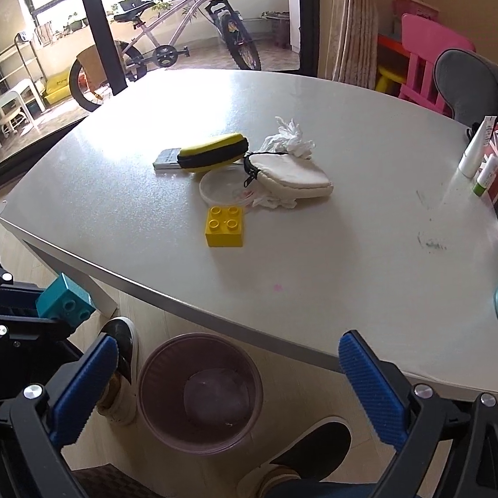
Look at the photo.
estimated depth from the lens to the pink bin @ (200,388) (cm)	57
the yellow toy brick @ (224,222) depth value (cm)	24
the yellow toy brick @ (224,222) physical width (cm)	3
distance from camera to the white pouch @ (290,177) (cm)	23
